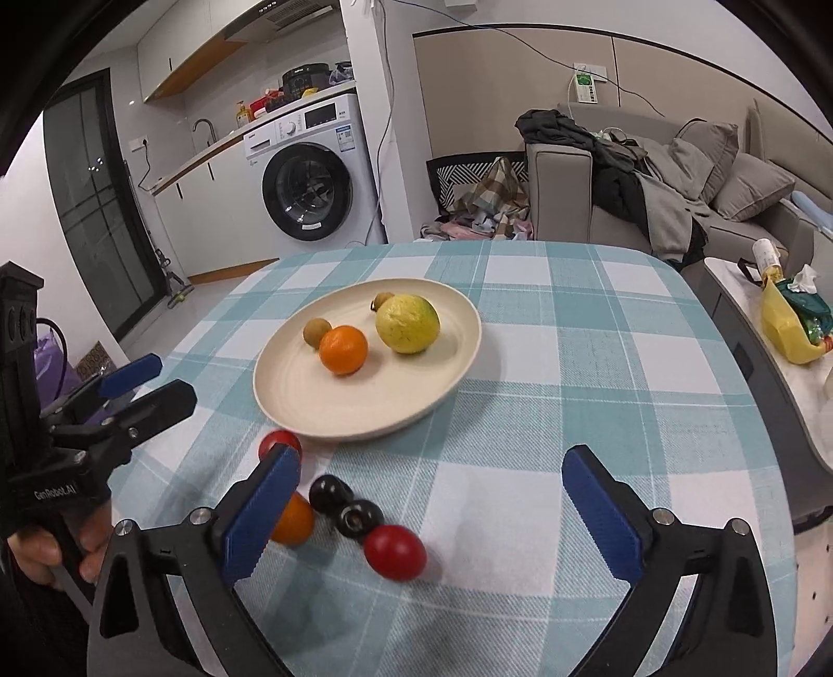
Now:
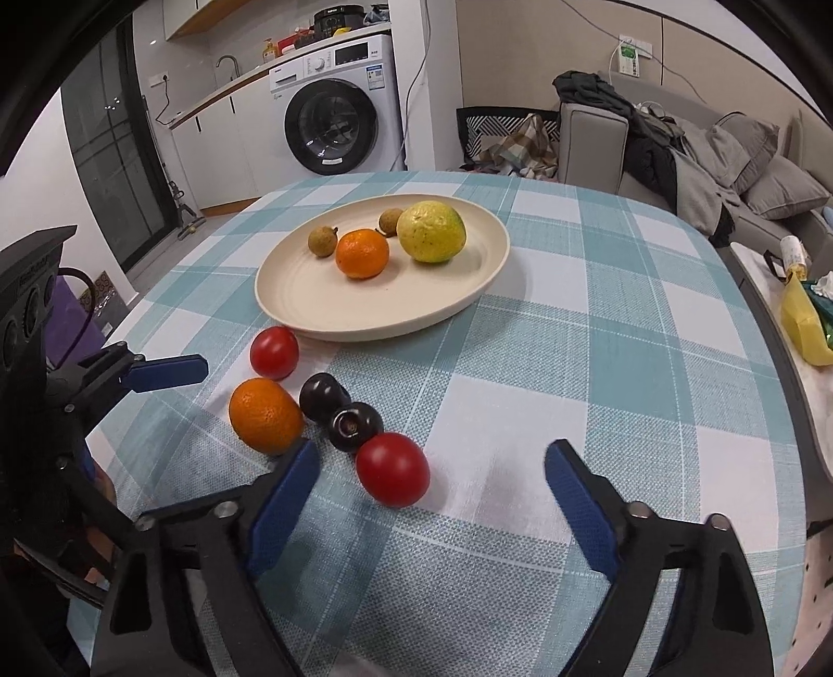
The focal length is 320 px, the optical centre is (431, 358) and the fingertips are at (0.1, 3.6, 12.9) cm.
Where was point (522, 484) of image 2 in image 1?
[507, 552]
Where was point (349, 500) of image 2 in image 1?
[361, 578]
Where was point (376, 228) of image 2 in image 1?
[354, 323]
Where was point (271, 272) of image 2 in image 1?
[266, 372]
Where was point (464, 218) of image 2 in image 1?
[437, 304]
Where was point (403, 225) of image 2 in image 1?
[380, 323]
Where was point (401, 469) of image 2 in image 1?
[401, 552]
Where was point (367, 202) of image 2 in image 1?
[346, 291]
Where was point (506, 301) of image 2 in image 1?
[483, 384]
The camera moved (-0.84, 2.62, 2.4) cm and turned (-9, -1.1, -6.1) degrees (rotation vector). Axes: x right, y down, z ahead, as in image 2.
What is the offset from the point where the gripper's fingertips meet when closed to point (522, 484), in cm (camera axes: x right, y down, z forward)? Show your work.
Same point in image 1: (507, 552)
Lens distortion: large, but it has little effect on this depth
Corrected for the turn = (507, 552) rotated by (9, 1.1, 6.1) degrees = (490, 496)
Shift in x = 490 − 522 = -32 px
Pixels from centre = 490 − 431 = 59 px
Depth = (focal length × move right − pixels from centre × move ahead) / shift = (320 × (-0.84) − 59 × 2.4) / (-32) = (-268.8 − 141.6) / (-32) = -410.4 / (-32) = 12.8 cm
Right of the camera ≈ 4.0 cm
Down from the camera ≈ 5.5 cm
Offset = (right, down, depth) − fingertips = (4.0, 5.5, 12.8) − (0.1, 3.6, 12.9) = (3.9, 1.9, -0.1) cm
Is that point where the fingertips would close? maybe
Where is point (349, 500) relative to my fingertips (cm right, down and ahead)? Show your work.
Same point in image 1: (361, 578)
Lens distortion: too large to triangulate
Estimated depth ≈ 13.4 cm
Right of the camera ≈ -3.8 cm
Down from the camera ≈ 6.6 cm
Offset = (right, down, depth) − fingertips = (-3.8, 6.6, 13.4) − (0.1, 3.6, 12.9) = (-3.9, 3.0, 0.5) cm
Is that point where the fingertips would close? no
